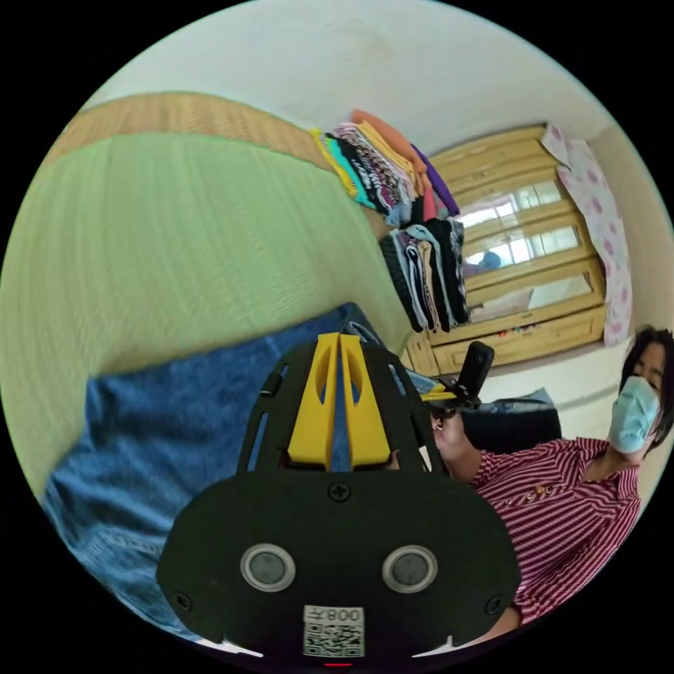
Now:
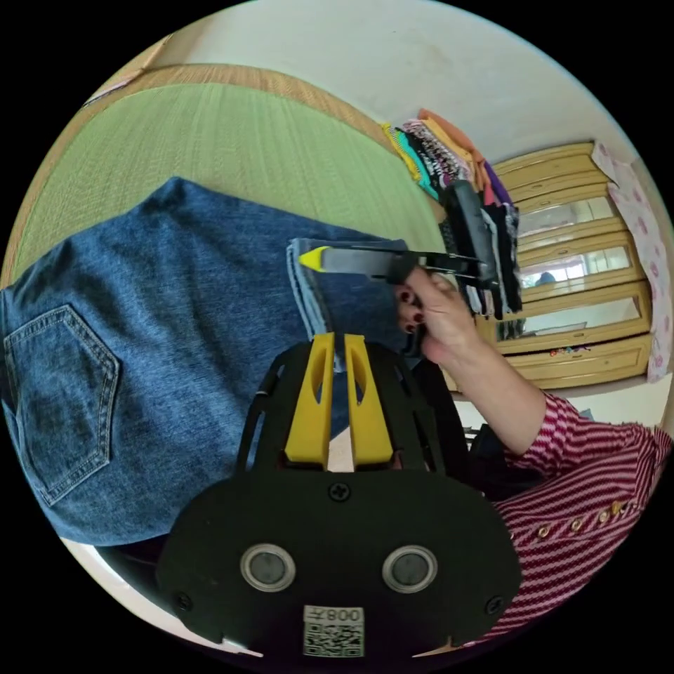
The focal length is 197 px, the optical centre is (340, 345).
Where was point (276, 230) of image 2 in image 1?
[216, 399]
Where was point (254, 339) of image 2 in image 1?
hidden
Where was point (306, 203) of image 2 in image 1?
[232, 323]
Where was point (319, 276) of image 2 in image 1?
hidden
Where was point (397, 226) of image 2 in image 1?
[337, 279]
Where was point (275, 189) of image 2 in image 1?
[190, 325]
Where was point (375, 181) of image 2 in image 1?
[307, 225]
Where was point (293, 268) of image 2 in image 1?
hidden
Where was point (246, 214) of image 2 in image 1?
[177, 402]
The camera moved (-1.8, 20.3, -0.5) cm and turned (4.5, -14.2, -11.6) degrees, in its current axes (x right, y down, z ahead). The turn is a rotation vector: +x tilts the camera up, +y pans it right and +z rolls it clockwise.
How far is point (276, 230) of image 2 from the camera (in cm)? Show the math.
Match in image 1: (216, 399)
Lens distortion: too large to triangulate
Depth by eye ≈ 22.6 cm
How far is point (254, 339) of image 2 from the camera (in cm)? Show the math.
Match in image 1: hidden, so can't triangulate
Depth by eye ≈ 19.4 cm
